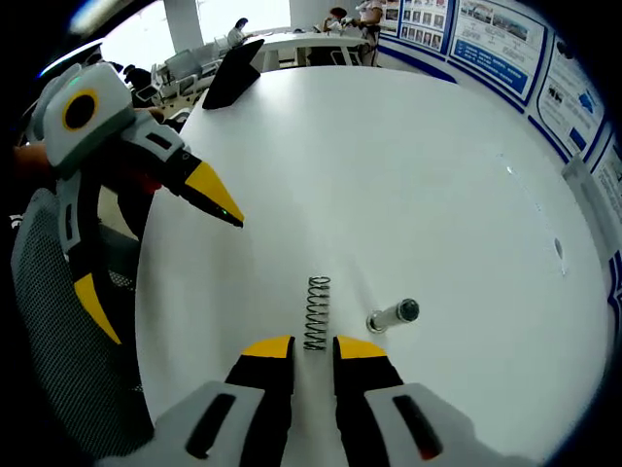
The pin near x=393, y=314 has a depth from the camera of 8.9 cm.
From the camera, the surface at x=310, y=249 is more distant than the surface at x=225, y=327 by 3.0 cm.
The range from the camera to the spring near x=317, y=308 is 14.3 cm.
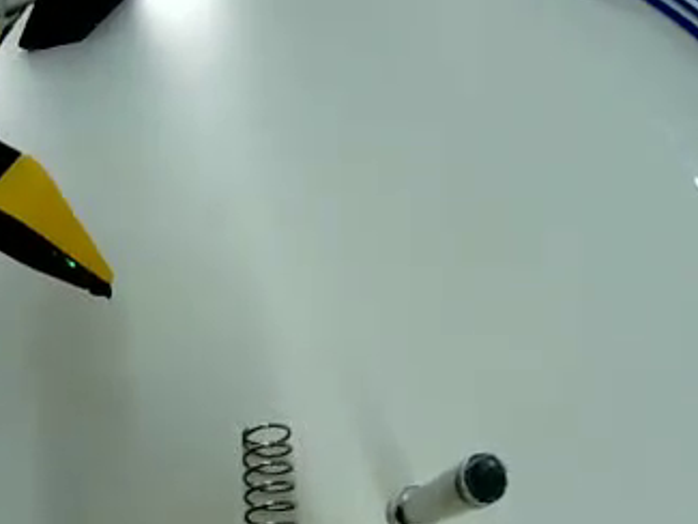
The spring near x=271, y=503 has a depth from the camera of 12.6 cm.
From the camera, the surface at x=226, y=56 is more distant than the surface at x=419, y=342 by 12.6 cm.
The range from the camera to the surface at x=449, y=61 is 33.1 cm.
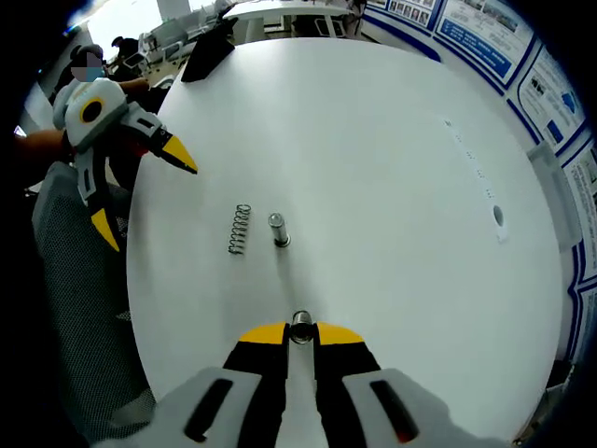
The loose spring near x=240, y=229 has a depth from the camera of 20.2 cm.
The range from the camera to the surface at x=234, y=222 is 20.0 cm.
